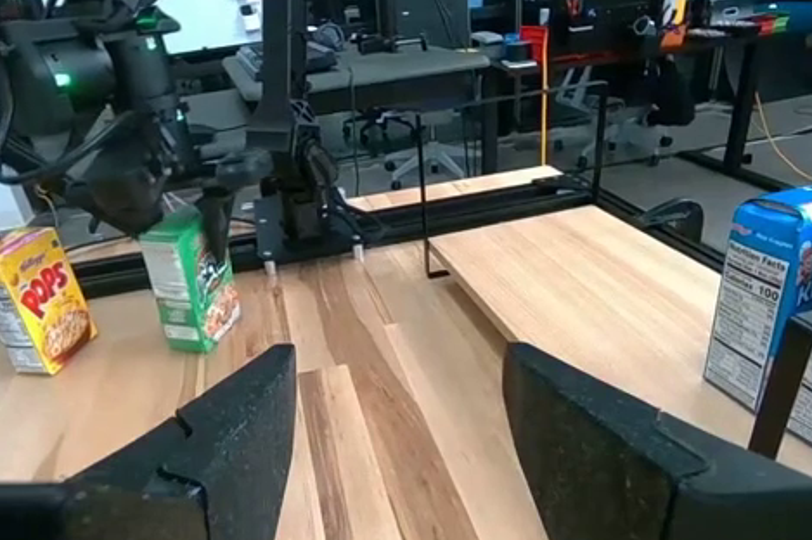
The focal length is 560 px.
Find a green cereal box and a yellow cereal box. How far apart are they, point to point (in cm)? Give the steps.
Green cereal box: at (191, 277), depth ~ 49.4 cm
Yellow cereal box: at (21, 274), depth ~ 49.3 cm
Difference across the image ~ 15.1 cm
Depth difference = 49.4 - 49.3 = 0.1 cm
Distance = sqrt(difference across the image**2 + depth difference**2) = sqrt(15.1**2 + 0.1**2) = 15.1 cm
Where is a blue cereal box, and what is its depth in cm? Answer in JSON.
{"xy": [799, 225], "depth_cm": 27.9}
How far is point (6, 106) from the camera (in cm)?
40.4
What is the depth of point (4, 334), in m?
0.51
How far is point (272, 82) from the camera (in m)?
0.60
